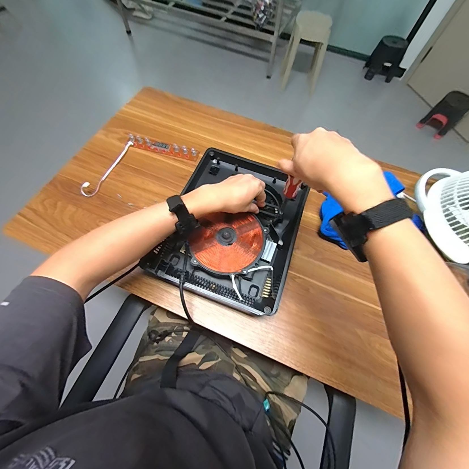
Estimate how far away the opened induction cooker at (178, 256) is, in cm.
50.3
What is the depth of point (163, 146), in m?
0.611
